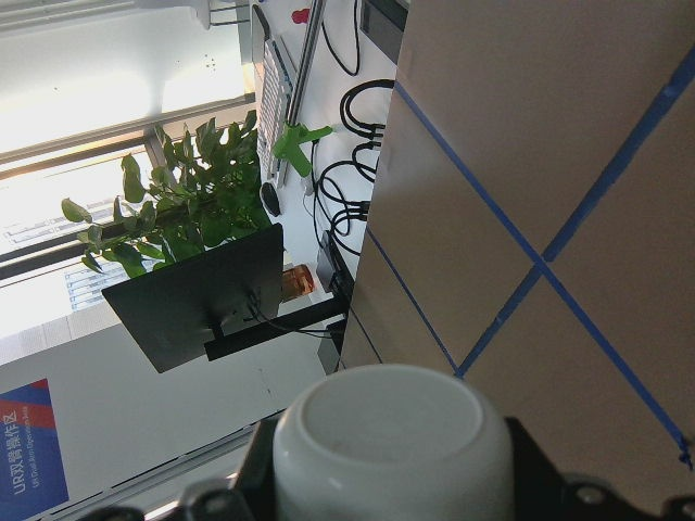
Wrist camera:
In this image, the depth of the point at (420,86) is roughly 0.471m.
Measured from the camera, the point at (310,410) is 0.125m away.
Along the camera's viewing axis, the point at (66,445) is 2.188m out.
